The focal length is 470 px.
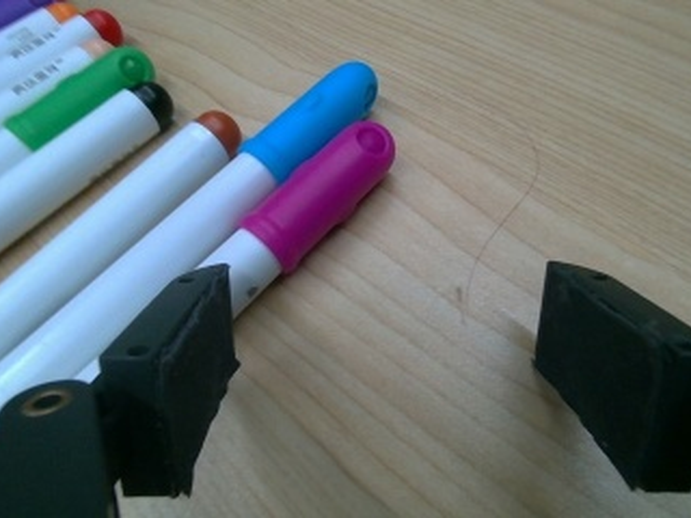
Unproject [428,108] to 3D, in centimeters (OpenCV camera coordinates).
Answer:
(2.6, -4.7, 14.7)

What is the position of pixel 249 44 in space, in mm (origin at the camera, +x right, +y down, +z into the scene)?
(-35, -79, 172)

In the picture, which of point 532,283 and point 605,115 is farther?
point 605,115

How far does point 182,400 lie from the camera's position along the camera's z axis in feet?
0.218

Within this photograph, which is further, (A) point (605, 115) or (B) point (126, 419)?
(A) point (605, 115)

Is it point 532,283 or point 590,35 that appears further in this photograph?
point 590,35

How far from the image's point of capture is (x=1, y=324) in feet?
0.347

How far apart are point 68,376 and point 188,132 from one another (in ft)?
0.227

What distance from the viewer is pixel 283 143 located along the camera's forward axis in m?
0.125

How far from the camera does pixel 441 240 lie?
0.123 metres

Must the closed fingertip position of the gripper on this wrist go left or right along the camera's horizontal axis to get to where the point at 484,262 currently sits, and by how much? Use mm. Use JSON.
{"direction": "right", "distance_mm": 26}

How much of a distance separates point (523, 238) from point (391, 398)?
0.054 meters

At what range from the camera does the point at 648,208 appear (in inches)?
4.82

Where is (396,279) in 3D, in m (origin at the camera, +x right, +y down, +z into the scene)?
(0.013, 0.005, 0.118)

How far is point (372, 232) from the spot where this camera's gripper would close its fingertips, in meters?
0.019

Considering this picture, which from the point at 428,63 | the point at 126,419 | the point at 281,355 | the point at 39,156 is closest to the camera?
the point at 126,419

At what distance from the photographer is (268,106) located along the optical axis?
0.505 ft

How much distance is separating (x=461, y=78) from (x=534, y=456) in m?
0.115

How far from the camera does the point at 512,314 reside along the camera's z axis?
111 millimetres

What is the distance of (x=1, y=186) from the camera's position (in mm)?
125

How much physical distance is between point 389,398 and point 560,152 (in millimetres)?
86

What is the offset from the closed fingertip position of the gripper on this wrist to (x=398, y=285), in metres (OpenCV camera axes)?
(0.005, 0.000, 0.005)

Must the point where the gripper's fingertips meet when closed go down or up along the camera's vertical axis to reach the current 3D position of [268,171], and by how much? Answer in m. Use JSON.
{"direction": "up", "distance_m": 0.029}

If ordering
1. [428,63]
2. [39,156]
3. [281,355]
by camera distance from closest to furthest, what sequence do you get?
[281,355]
[39,156]
[428,63]

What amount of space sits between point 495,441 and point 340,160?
0.074 meters

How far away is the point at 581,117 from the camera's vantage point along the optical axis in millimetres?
140

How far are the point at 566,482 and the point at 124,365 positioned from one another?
0.278ft
